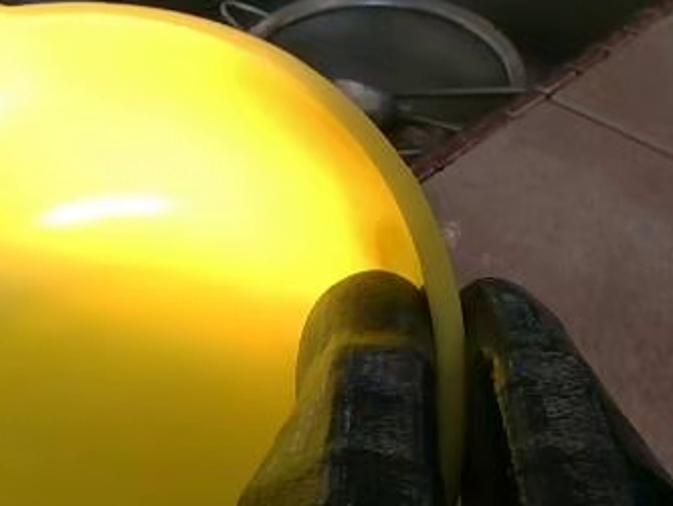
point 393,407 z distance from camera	6.7 centimetres
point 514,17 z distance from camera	53.1 centimetres
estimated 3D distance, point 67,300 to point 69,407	1.9 centimetres
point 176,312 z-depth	14.5 centimetres
